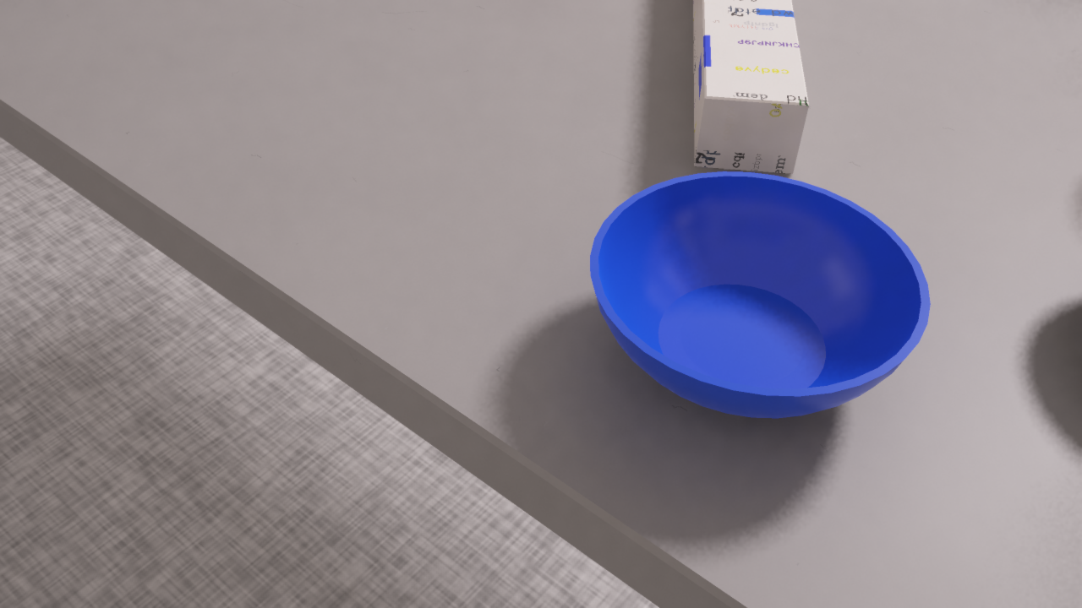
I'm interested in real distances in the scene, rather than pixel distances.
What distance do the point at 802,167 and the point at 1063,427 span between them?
0.165m

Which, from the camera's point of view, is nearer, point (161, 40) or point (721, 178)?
point (721, 178)

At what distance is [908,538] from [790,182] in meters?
0.140

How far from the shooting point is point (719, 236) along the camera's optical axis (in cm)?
38.8

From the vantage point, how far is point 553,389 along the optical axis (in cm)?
35.0

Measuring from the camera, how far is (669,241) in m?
0.383

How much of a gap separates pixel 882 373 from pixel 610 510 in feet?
0.313

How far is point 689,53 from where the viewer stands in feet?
1.726

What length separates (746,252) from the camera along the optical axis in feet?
1.272

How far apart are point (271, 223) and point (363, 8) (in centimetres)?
19.4

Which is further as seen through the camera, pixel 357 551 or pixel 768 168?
pixel 357 551

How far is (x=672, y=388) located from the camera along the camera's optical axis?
0.319 m

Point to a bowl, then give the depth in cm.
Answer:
[757,292], 38.3 cm

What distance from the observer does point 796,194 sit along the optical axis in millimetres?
378

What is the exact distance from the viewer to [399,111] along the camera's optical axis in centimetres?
48.0

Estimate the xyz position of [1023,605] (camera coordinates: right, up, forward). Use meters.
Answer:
(0.143, -0.090, 0.291)

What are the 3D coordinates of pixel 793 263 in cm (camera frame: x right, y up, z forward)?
(9.8, 1.6, 38.3)

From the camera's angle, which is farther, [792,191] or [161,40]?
[161,40]
